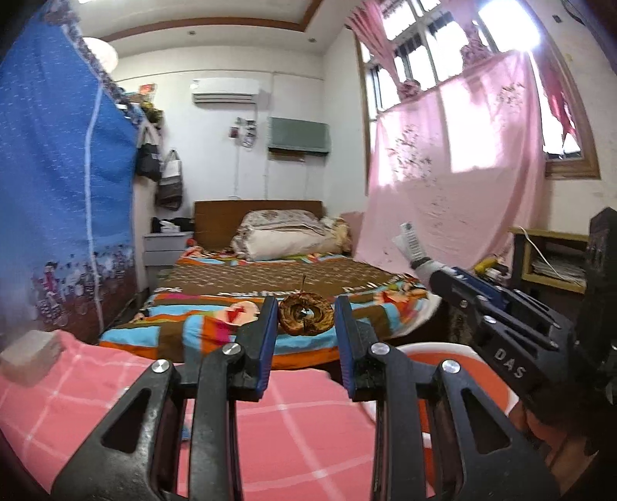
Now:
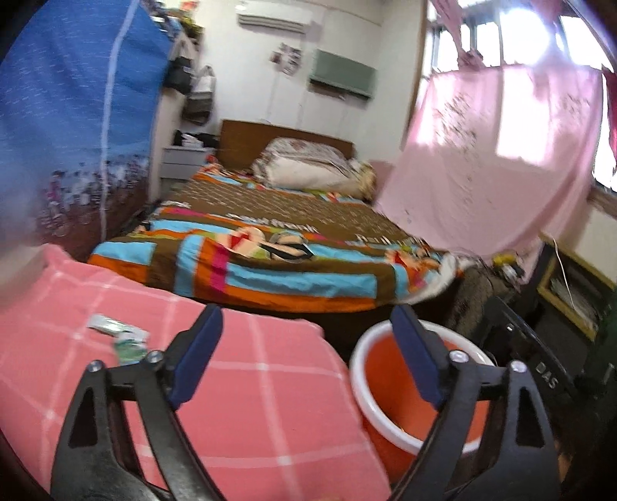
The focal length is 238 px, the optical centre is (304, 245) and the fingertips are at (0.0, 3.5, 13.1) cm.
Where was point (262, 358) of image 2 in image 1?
[280, 400]
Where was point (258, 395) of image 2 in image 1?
[285, 428]
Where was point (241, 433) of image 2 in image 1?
[277, 459]
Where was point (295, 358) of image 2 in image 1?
[309, 396]
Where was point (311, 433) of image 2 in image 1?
[337, 448]
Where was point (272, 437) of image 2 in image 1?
[304, 457]
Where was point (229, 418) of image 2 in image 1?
[263, 449]
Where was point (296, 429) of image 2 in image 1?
[323, 448]
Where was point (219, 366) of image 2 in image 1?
[245, 413]
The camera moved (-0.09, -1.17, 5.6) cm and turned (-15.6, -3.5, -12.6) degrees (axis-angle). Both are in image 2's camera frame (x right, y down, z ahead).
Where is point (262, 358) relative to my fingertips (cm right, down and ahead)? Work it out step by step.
Same point in image 1: (280, 400)
Lens distortion: too large to triangulate
Estimated depth ≈ 22.7 cm
Right of the camera ≈ -4.5 cm
Down from the camera ≈ 11.8 cm
From the fingertips = (right, down, depth) - fingertips = (-4.5, 11.8, 22.7) - (0.0, 3.5, 13.1) = (-4.5, 8.3, 9.6) cm
Between the fingers? no
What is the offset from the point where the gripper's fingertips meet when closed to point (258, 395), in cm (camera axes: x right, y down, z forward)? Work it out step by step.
Same point in image 1: (285, 428)
Lens distortion: too large to triangulate
Estimated depth ≈ 18.3 cm
Right of the camera ≈ -4.2 cm
Down from the camera ≈ 13.6 cm
From the fingertips = (right, down, depth) - fingertips = (-4.2, 13.6, 18.3) - (0.0, 3.5, 13.1) = (-4.2, 10.1, 5.2) cm
Between the fingers? no
